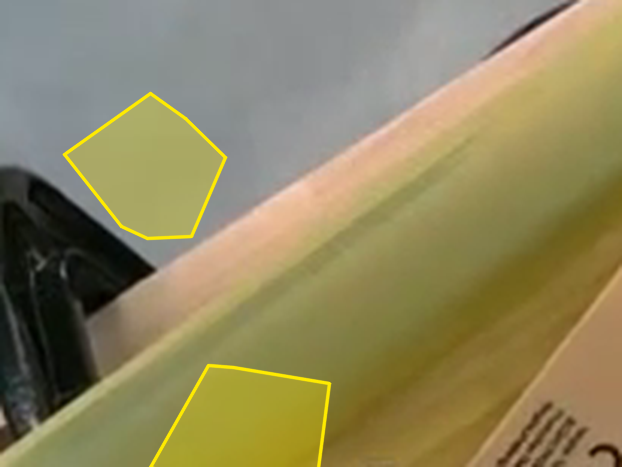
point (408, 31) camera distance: 1.29 meters.
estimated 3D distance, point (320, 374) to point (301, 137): 1.09 meters.
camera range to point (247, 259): 0.22 meters.
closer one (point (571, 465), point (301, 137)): Point (571, 465).
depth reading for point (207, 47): 1.36 meters.
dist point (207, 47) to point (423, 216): 1.22 meters.
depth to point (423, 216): 0.17 meters.
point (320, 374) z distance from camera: 0.19 meters.
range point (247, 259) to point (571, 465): 0.09 meters.
